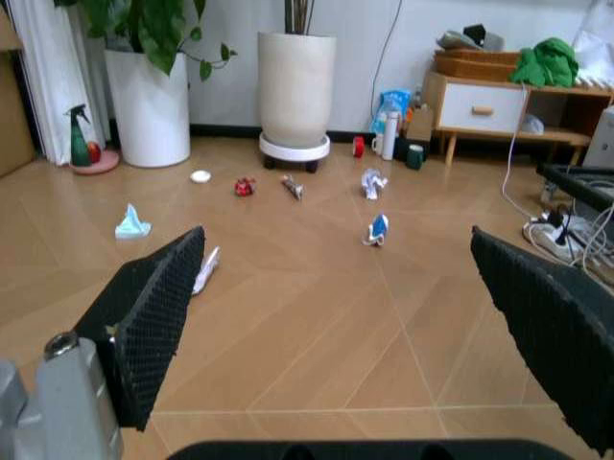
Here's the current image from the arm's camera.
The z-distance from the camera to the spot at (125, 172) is 1.50 metres.
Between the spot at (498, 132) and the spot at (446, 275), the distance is 1.16 metres.
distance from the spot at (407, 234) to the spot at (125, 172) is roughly 1.34 metres
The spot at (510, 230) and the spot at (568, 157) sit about 1.23 metres from each other.
